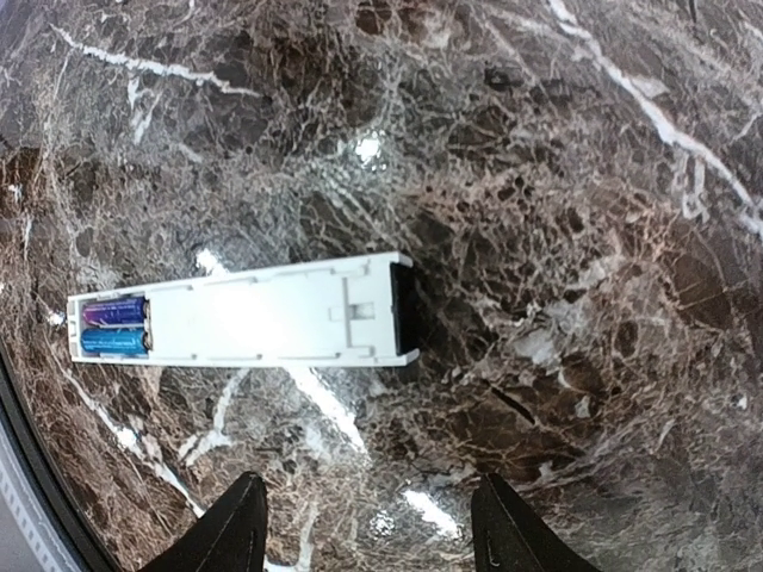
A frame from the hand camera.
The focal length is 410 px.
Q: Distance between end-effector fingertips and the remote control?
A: Close to 6.1 centimeters.
